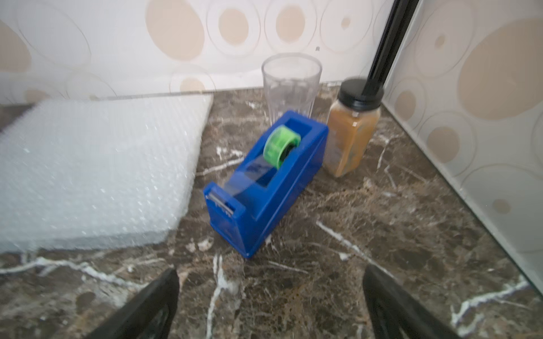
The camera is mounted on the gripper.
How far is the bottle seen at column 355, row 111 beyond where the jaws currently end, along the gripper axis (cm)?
13.6 centimeters

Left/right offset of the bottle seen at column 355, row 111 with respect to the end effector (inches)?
right 3.3 inches

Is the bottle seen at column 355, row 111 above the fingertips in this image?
yes

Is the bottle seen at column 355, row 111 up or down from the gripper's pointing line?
up

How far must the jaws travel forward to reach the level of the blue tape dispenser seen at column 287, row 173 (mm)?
99 millimeters

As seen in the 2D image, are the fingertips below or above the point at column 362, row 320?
above

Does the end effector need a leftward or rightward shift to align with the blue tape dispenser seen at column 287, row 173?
right

